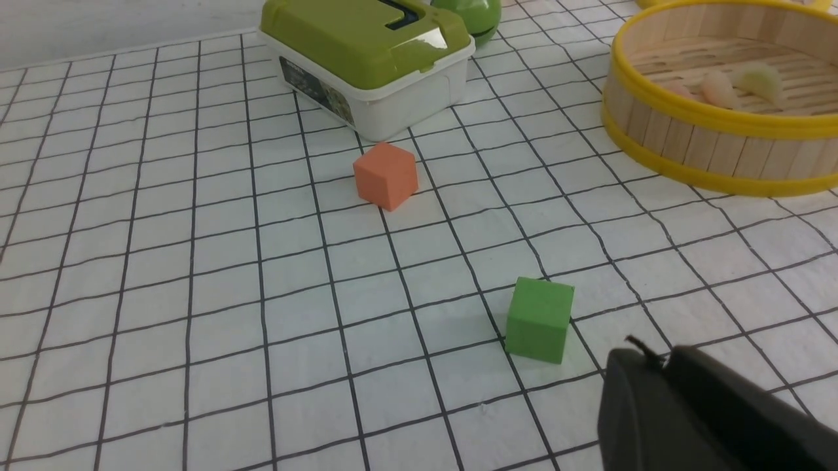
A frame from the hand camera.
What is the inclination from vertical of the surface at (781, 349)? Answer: 90 deg.
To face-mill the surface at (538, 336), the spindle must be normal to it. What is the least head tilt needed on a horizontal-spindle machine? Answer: 3 deg.
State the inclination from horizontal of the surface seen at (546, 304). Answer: 1 deg.
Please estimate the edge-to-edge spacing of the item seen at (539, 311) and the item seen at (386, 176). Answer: 13.8 centimeters.
